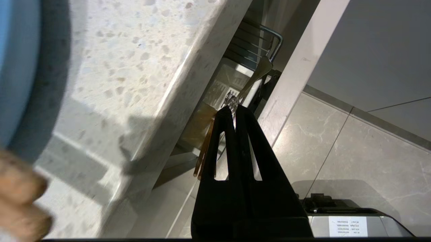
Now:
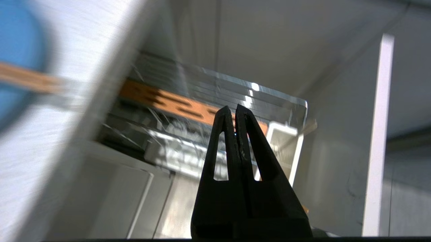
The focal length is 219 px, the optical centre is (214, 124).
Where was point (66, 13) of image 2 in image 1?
out of view
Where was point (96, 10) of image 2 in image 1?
out of view
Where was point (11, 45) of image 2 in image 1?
out of view
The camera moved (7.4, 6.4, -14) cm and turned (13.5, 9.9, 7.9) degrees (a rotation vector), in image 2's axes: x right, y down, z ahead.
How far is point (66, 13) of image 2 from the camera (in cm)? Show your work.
Same point in image 1: out of view, so can't triangulate
Depth ~ 27.0 cm
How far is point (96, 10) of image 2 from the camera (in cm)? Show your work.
Same point in image 1: out of view, so can't triangulate
Depth ~ 27.2 cm
